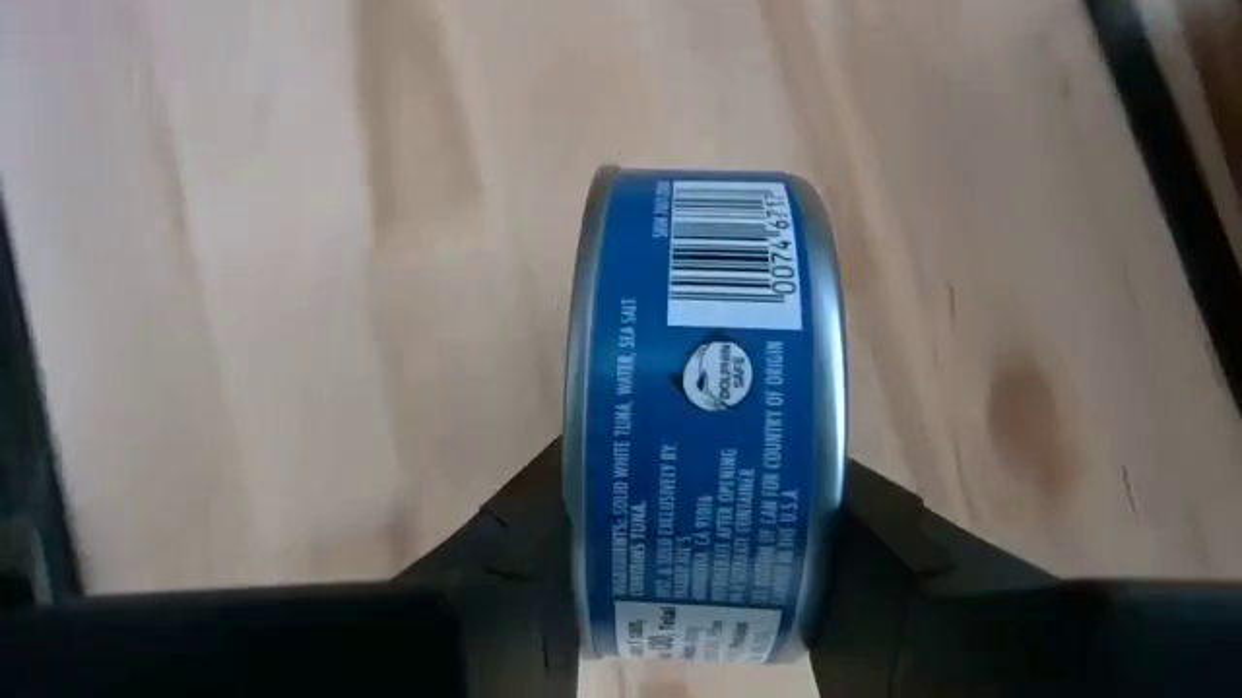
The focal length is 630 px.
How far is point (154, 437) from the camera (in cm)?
17.1
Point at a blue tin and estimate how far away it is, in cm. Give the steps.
Position in the image: (709, 417)
Endpoints: (566, 410), (845, 420)
Size in pixels = √((845 - 566)² + (420 - 410)²) = 279 px
True size ≈ 3.4 cm
Distance from the camera = focal length × true size / size in pixels = 630 × 3.4 / 279 = 7.7 cm
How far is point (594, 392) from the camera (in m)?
0.077
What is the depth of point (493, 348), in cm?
16.5
